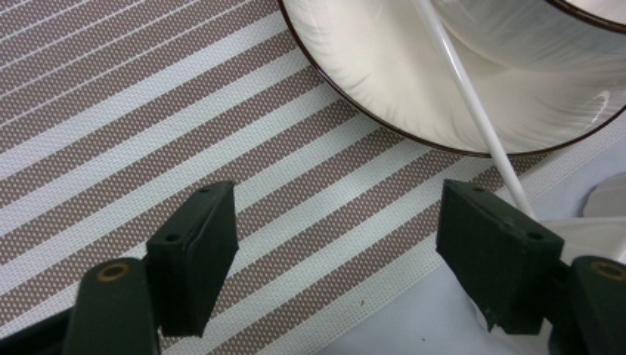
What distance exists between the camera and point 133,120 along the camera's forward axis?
0.494 feet

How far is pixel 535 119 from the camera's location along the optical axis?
0.486 feet

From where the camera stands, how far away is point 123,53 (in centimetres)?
15.5

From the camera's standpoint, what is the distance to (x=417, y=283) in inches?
5.86

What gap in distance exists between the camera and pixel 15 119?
0.480 feet

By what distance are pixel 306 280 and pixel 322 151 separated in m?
0.060

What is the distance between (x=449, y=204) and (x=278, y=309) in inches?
3.56

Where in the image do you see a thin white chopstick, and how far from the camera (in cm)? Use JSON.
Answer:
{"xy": [477, 113], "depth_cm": 12.4}

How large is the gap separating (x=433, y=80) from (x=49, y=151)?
0.605ft

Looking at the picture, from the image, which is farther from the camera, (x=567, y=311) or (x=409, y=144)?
(x=409, y=144)

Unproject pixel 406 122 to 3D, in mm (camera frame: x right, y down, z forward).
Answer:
(43, -25, 142)

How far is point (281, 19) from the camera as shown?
16.4cm

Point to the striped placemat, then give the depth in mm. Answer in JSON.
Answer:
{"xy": [146, 133], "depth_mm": 150}

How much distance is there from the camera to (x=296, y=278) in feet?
0.476

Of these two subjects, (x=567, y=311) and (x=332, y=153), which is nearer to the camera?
(x=567, y=311)

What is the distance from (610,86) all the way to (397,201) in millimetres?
107

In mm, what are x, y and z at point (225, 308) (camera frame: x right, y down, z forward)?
(-38, 58, 141)

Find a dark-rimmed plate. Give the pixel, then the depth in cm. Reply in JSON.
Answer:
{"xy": [414, 89], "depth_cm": 15.5}

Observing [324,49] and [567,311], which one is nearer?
[567,311]

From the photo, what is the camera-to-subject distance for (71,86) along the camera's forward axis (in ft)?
0.494
